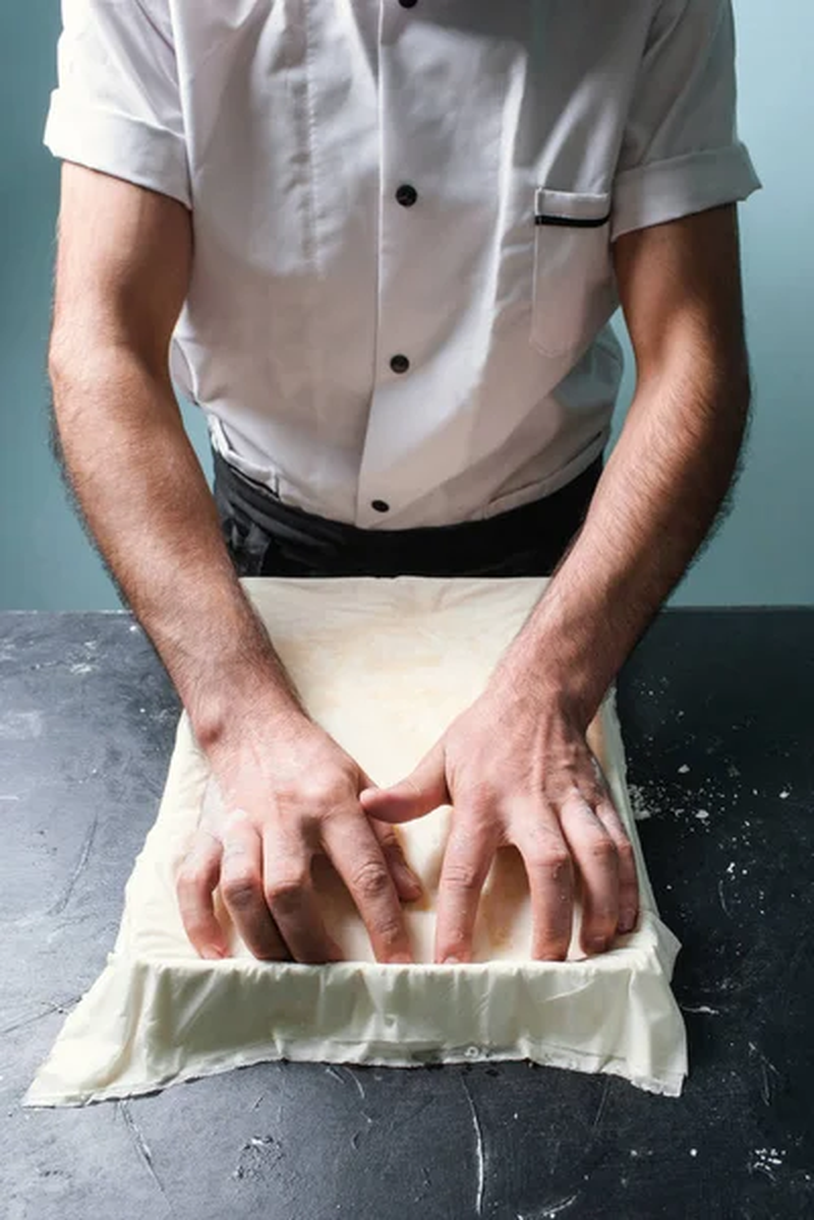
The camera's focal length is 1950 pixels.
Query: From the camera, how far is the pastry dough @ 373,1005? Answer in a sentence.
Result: The depth is 1.4 metres.
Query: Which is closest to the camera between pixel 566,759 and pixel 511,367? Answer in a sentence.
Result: It looks like pixel 566,759 is nearer.
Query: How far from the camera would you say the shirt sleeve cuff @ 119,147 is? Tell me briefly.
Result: Roughly 1.7 metres from the viewpoint.
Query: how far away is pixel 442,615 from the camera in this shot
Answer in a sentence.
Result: It's roughly 1.7 metres from the lens.
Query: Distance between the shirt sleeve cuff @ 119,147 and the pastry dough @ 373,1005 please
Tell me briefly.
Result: Around 0.8 metres, point to point.
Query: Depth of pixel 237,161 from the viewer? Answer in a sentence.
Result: I'd estimate 1.7 metres.
